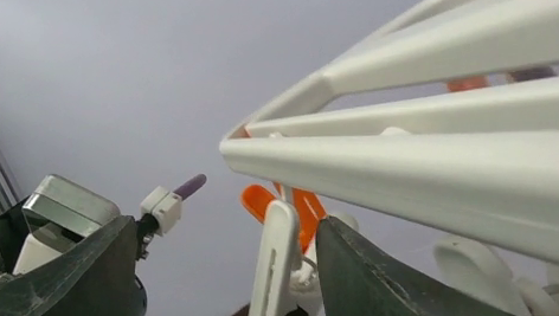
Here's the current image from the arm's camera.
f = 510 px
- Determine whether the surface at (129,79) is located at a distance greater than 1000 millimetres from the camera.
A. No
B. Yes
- A
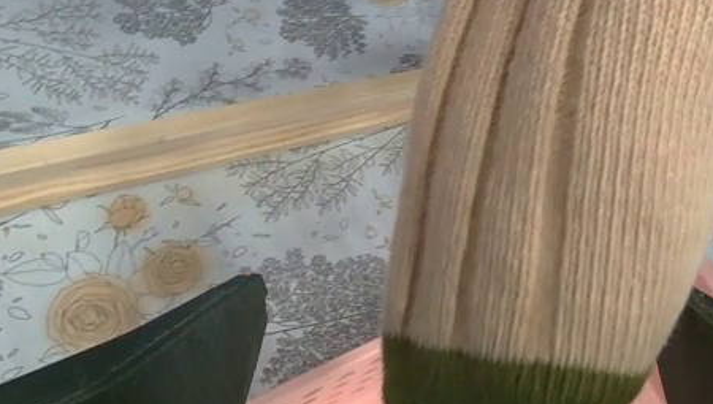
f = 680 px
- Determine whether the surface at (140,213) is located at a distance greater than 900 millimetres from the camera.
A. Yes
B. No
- B
